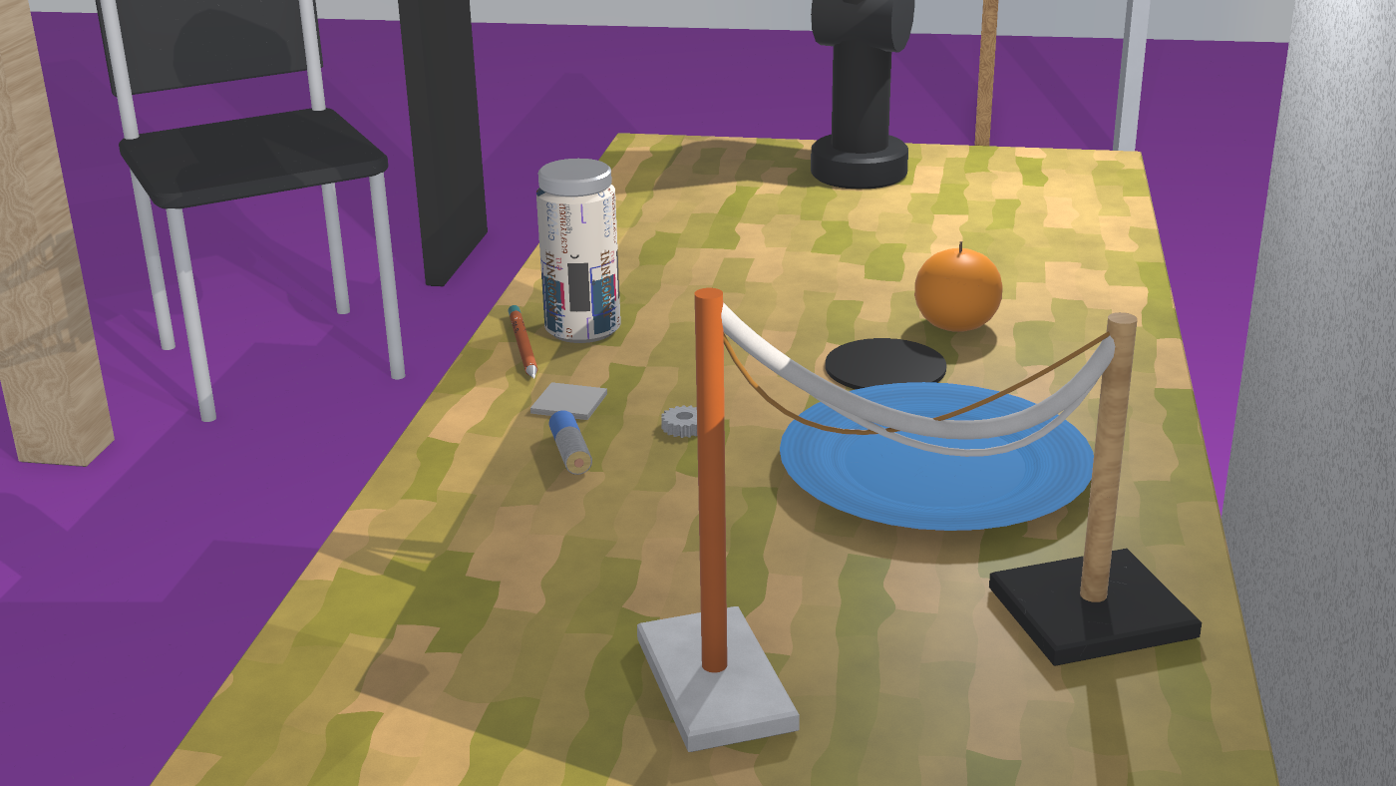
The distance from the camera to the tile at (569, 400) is 135.4 cm.
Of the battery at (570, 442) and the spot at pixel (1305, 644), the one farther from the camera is the spot at pixel (1305, 644).
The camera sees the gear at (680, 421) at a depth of 130.5 cm.
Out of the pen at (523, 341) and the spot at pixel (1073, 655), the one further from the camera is the pen at (523, 341).
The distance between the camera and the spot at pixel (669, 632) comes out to 103.4 cm.
